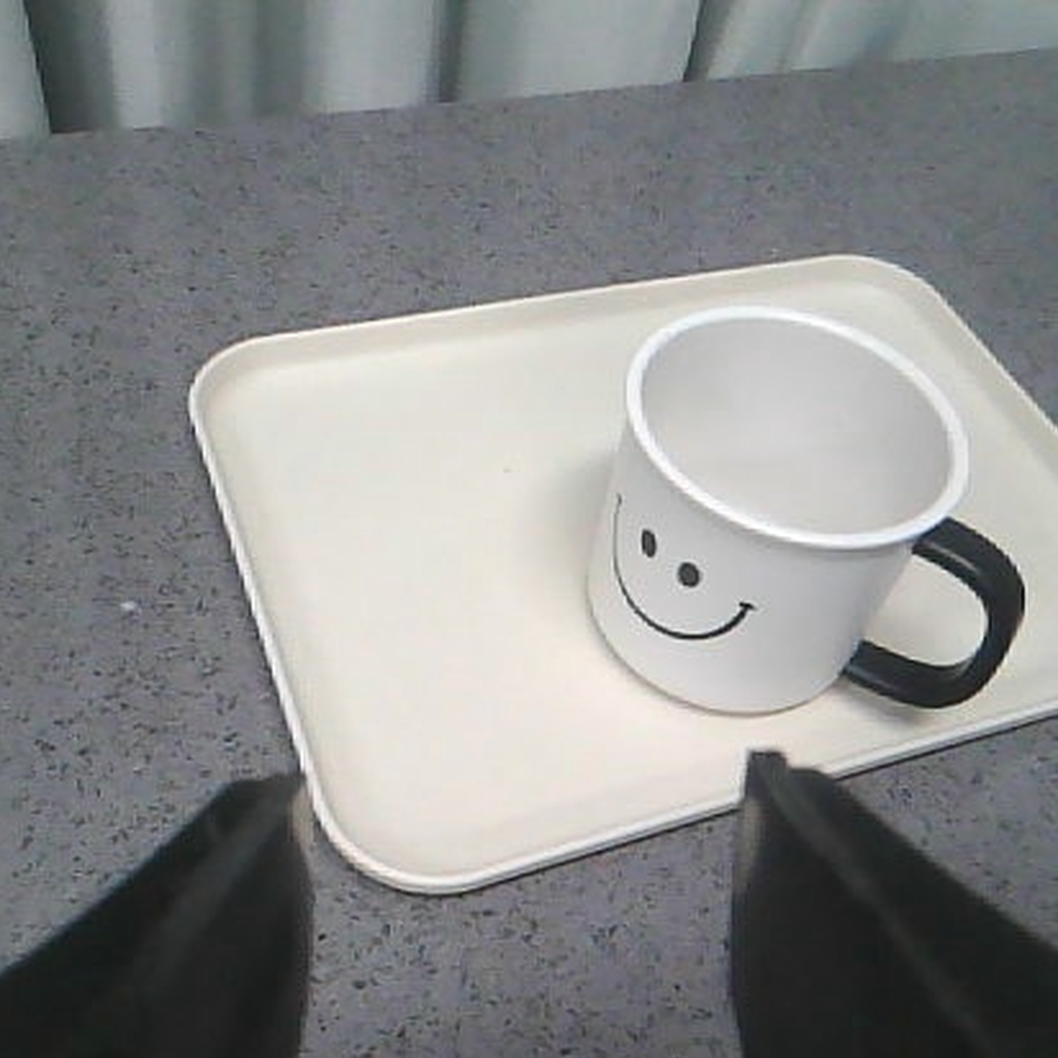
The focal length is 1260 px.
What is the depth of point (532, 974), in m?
0.317
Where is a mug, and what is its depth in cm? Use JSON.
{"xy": [794, 455], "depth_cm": 39.4}
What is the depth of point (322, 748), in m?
0.348
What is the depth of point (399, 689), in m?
0.365
